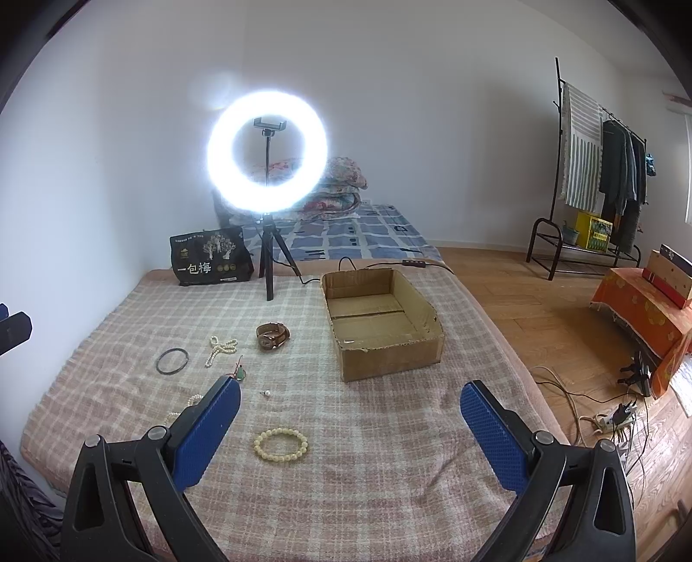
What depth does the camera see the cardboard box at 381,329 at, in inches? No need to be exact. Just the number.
20
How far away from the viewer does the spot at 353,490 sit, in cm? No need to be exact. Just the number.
24
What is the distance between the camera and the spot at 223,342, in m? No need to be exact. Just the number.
0.47
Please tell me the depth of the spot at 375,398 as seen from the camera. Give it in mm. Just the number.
364
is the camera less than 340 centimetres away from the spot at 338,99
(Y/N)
Y.
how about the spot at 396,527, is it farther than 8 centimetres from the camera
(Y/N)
Y.
